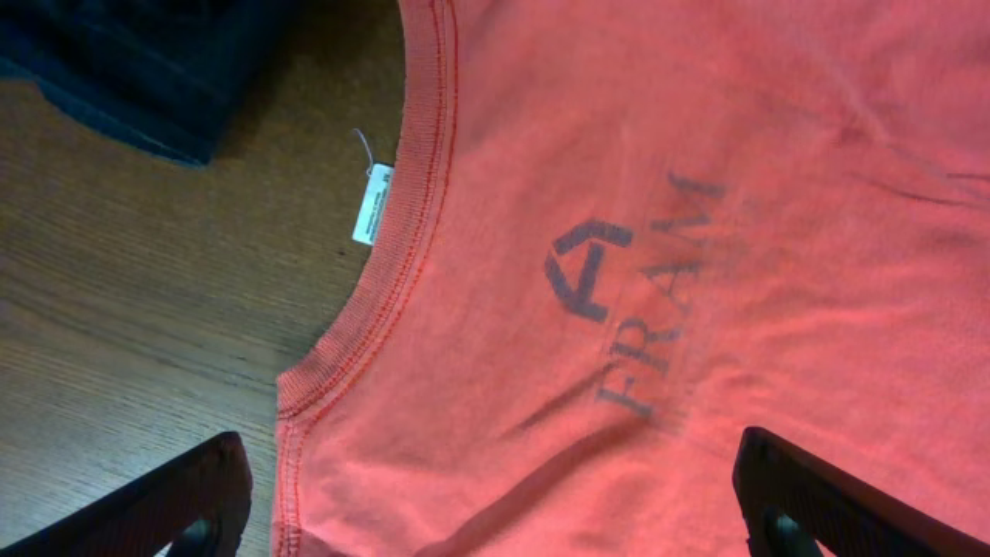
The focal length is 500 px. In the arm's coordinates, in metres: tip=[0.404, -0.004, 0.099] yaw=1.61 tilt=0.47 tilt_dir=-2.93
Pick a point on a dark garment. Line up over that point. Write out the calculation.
Dark garment: pixel (143, 64)
Going straight down, the gripper lands at: (516, 367)
Error right in the image ≈ -0.132 m
Error up in the image ≈ 0.110 m
Image right, in the arm's axes = (cos(yaw), sin(yaw)) = (cos(1.61), sin(1.61)) = (-0.039, 0.999)
Image up, in the arm's axes = (-sin(yaw), cos(yaw)) = (-0.999, -0.039)
Move = error right · image right + error up · image up = -0.132 · (-0.039, 0.999) + 0.110 · (-0.999, -0.039) = (-0.105, -0.136) m
Target = tip + move = (0.404, -0.004) + (-0.105, -0.136) = (0.299, -0.140) m
Length of the move = √((-0.105)² + (-0.136)²) = 0.172 m
Lined up before moving (within 0.02 m)? 0.172 ≥ 0.02, so no
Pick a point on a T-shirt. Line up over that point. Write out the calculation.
T-shirt: pixel (678, 263)
Going straight down, the gripper lands at: (516, 367)
Error right in the image ≈ 0.062 m
Error up in the image ≈ 0.042 m
Image right, in the arm's axes = (cos(yaw), sin(yaw)) = (cos(1.61), sin(1.61)) = (-0.039, 0.999)
Image up, in the arm's axes = (-sin(yaw), cos(yaw)) = (-0.999, -0.039)
Move = error right · image right + error up · image up = 0.062 · (-0.039, 0.999) + 0.042 · (-0.999, -0.039) = (-0.044, 0.060) m
Target = tip + move = (0.404, -0.004) + (-0.044, 0.060) = (0.360, 0.056) m
Length of the move = √((-0.044)² + 0.060²) = 0.074 m
Lined up before moving (within 0.02 m)? 0.074 ≥ 0.02, so no
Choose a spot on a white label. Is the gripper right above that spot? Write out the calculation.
White label: pixel (379, 183)
Going straight down, the gripper lands at: (516, 367)
Error right in the image ≈ -0.056 m
Error up in the image ≈ 0.073 m
Image right, in the arm's axes = (cos(yaw), sin(yaw)) = (cos(1.61), sin(1.61)) = (-0.039, 0.999)
Image up, in the arm's axes = (-sin(yaw), cos(yaw)) = (-0.999, -0.039)
Move = error right · image right + error up · image up = -0.056 · (-0.039, 0.999) + 0.073 · (-0.999, -0.039) = (-0.071, -0.059) m
Target = tip + move = (0.404, -0.004) + (-0.071, -0.059) = (0.333, -0.063) m
Length of the move = √((-0.071)² + (-0.059)²) = 0.092 m
Lined up (within 0.02 m)? 0.092 ≥ 0.02, so no
